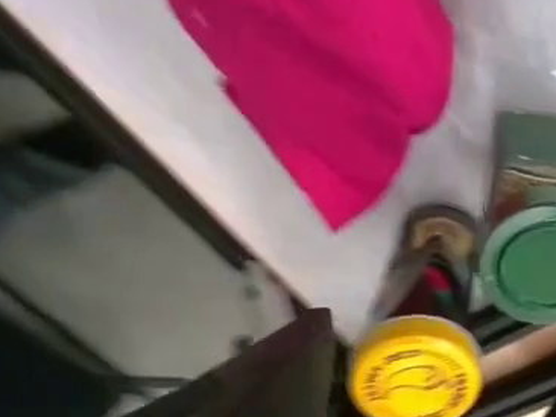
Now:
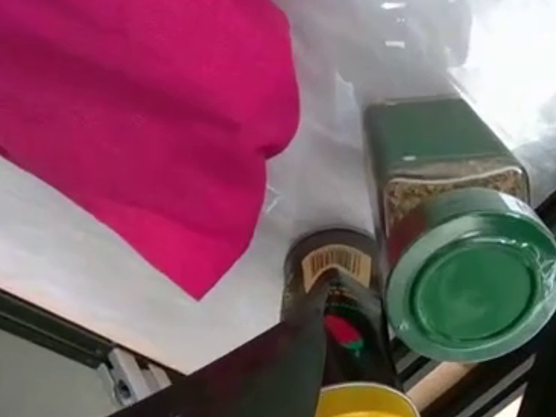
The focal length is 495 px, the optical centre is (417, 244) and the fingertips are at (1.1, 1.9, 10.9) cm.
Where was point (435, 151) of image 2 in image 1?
[545, 156]
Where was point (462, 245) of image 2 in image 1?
[547, 226]
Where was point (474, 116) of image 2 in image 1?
out of view
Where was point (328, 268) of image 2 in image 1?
[437, 234]
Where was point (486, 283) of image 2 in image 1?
out of view
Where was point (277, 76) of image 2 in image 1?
[436, 73]
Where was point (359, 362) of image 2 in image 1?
[444, 306]
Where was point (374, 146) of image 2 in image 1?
[498, 143]
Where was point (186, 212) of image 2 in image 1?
[343, 159]
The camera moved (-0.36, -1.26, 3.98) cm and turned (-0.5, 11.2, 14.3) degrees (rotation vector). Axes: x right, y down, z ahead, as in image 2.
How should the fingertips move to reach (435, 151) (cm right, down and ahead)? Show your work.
Same point in image 1: (545, 156)
Lens distortion: small, but the shift is too small to rely on once the turn is undone
Depth ≈ 14.1 cm
Right of the camera = (x - centre x) × depth / focal length = (435 - 417) × 14.1 / 495 = 0.5 cm
Down from the camera = (y - centre y) × depth / focal length = (151 - 244) × 14.1 / 495 = -2.6 cm
From the fingertips = (right, down, depth) - fingertips = (0.5, -2.6, 14.1) - (1.1, 1.9, 10.9) = (-0.6, -4.5, 3.2) cm
Between the fingers? no
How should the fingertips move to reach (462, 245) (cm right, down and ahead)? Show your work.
Same point in image 1: (547, 226)
Lens distortion: small
Corrected for the turn = (547, 226) rotated by (0.5, -11.2, -14.3) degrees = (440, 203)
Disparity in y = 203 - 245 = -42 px
Pixels from centre = 203 - 244 = -41 px
Depth = (focal length × move down - pixels from centre × move ahead) / disparity = (495 × (-1.26) - (-41) × 3.98) / (-42) = (-623.7 - (-163.18)) / (-42) = -460.52 / (-42) = 11.0 cm
Right of the camera = (x - centre x) × depth / focal length = (462 - 417) × 11.0 / 495 = 1.0 cm
Down from the camera = (y - centre y) × depth / focal length = (245 - 244) × 11.0 / 495 = 0.0 cm
From the fingertips = (right, down, depth) - fingertips = (1.0, 0.0, 11.0) - (1.1, 1.9, 10.9) = (-0.1, -1.9, 0.1) cm
Between the fingers? maybe
